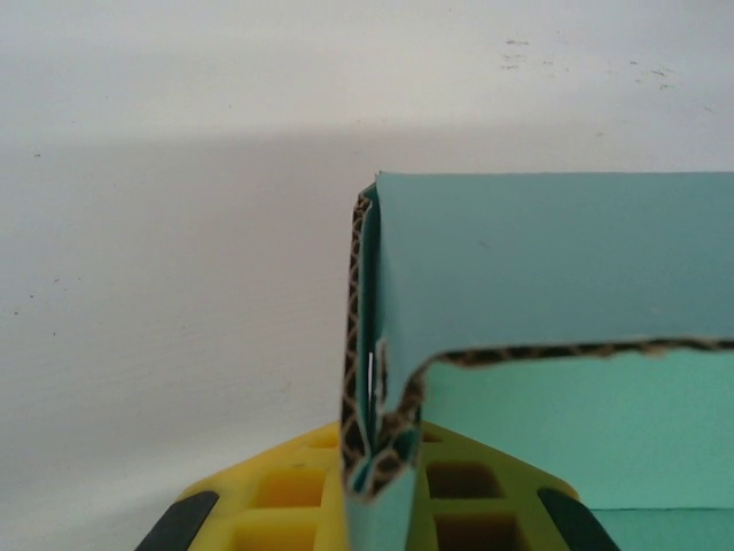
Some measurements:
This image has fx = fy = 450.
Camera-to-point at (228, 274) range?
Answer: The point at (228, 274) sits about 21.4 cm away.
Straight-line distance, the point at (228, 274) to the point at (601, 74)?
Answer: Roughly 34.4 cm.
Check which of the point at (467, 497) and the point at (601, 74) is farther from the camera.
Answer: The more distant is the point at (601, 74).
Say which is nearer to the lens: the point at (632, 101) or the point at (423, 93).
Answer: The nearer one is the point at (423, 93).
Work out how far the point at (643, 93) is from the point at (467, 497).
Answer: Estimated: 41.7 cm.
